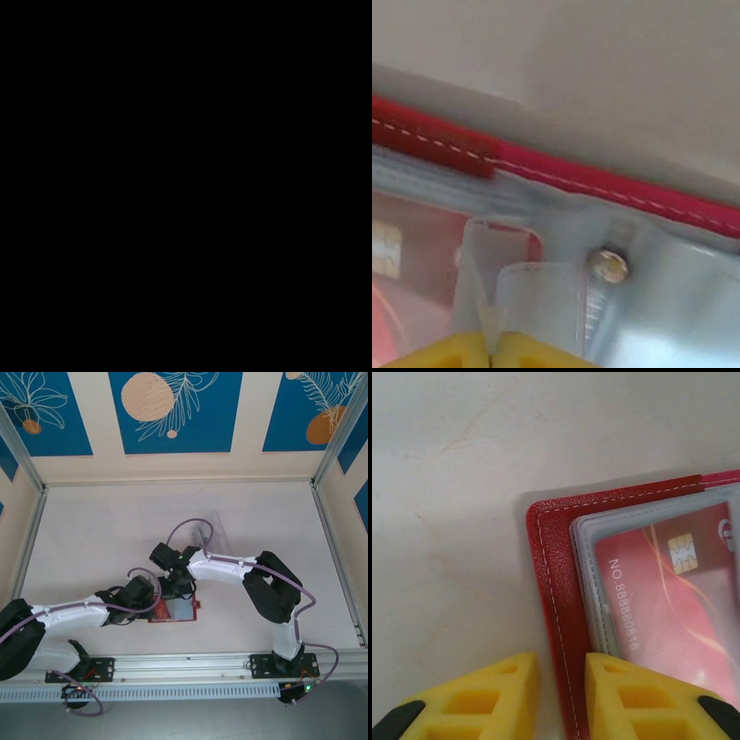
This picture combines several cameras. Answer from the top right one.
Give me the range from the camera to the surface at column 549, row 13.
8.9 centimetres
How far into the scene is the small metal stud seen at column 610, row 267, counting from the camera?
10.3 centimetres
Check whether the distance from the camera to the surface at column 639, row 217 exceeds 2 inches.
Yep
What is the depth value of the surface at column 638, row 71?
9.1 centimetres
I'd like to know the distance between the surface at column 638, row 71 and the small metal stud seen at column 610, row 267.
3.3 centimetres
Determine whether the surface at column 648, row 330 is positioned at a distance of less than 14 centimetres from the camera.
Yep
